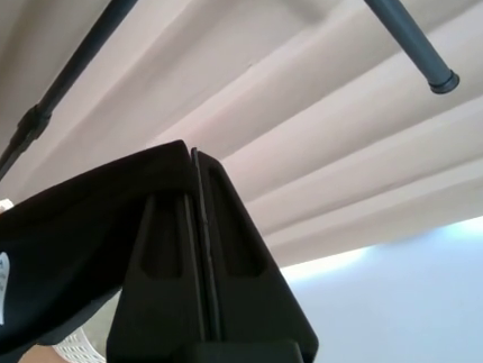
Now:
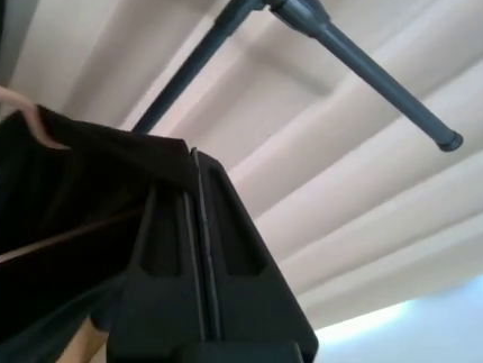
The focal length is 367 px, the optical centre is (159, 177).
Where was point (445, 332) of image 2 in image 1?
[400, 277]
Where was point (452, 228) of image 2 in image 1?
[425, 179]
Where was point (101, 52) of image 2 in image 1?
out of view
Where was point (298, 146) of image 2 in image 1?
[281, 81]
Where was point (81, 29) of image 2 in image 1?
out of view
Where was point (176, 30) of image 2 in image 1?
out of view
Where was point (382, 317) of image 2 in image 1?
[344, 260]
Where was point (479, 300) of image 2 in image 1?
[437, 249]
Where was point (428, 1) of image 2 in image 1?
out of view
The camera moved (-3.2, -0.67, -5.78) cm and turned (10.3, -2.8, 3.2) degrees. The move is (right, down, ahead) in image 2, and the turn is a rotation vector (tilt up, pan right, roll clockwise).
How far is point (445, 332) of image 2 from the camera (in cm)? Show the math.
In image 1: (400, 277)
Lens distortion: too large to triangulate
Depth by eye ≈ 91.9 cm
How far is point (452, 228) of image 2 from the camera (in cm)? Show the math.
In image 1: (425, 179)
Lens distortion: too large to triangulate
Depth by eye ≈ 87.6 cm
